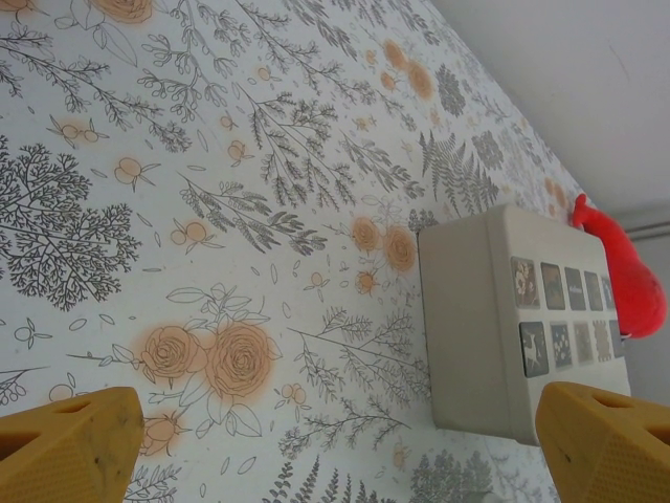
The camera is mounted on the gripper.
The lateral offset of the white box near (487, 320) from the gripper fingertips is 11.5 centimetres to the right.
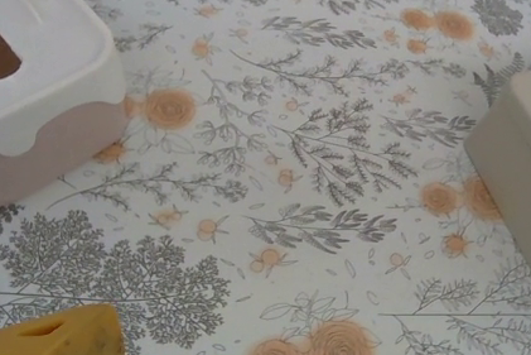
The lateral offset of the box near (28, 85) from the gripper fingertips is 17.4 centimetres to the left.
